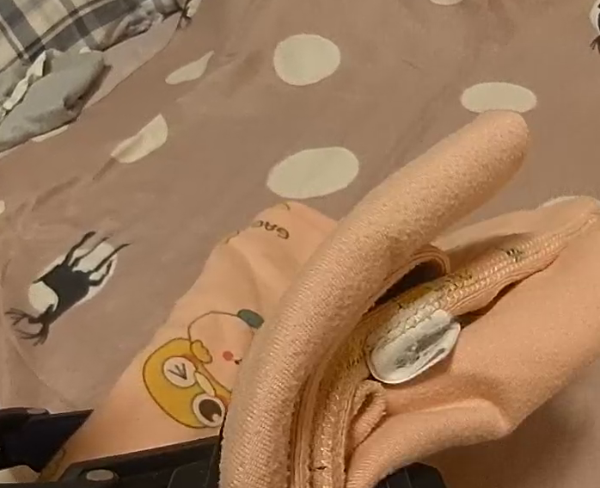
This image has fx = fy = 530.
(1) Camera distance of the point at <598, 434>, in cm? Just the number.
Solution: 18.6
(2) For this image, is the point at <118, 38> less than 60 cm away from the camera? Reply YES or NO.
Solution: NO
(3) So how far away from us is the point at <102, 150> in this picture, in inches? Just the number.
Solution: 19.3
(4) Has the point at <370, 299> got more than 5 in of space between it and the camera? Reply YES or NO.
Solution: NO
